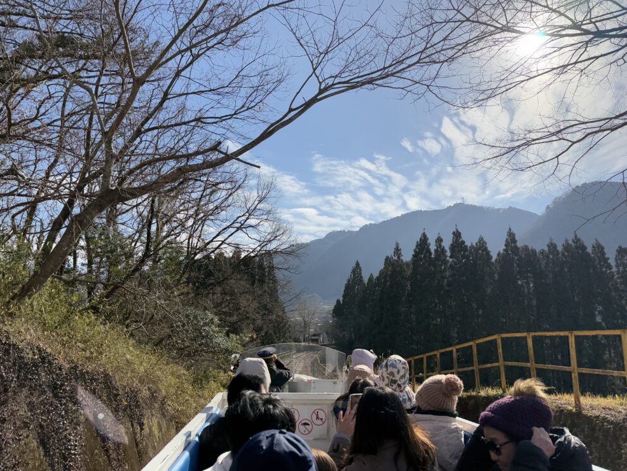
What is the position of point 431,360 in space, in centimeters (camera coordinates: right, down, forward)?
(1118, 1184, 4422)

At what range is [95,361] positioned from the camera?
5.46 meters

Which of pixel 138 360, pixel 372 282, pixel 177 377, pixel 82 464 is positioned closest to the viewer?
pixel 82 464

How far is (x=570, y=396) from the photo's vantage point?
347 inches

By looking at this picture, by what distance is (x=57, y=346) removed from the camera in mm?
4762

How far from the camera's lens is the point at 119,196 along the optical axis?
557 cm

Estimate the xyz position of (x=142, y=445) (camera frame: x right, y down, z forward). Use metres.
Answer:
(-2.17, 2.67, 5.94)

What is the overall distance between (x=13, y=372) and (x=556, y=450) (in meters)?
3.90

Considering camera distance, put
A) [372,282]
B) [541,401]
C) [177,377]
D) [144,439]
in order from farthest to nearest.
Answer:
[372,282]
[177,377]
[144,439]
[541,401]

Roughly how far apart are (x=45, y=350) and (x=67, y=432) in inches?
31.6

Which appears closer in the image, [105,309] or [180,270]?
[105,309]

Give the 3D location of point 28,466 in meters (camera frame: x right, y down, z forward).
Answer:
(-2.12, 1.73, 3.48)

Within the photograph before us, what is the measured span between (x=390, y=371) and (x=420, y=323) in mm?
44704

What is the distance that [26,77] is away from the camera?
6508mm

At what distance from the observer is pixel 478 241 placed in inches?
2068

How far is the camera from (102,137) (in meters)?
5.70

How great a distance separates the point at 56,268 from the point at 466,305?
45.1 meters

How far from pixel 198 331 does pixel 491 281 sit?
4129 cm

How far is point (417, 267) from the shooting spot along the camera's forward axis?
50.5 m

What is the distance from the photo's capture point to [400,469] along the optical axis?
2414mm

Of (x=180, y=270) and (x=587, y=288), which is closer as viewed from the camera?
(x=180, y=270)

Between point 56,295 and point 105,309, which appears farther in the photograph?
point 105,309

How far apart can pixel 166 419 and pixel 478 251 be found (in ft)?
154
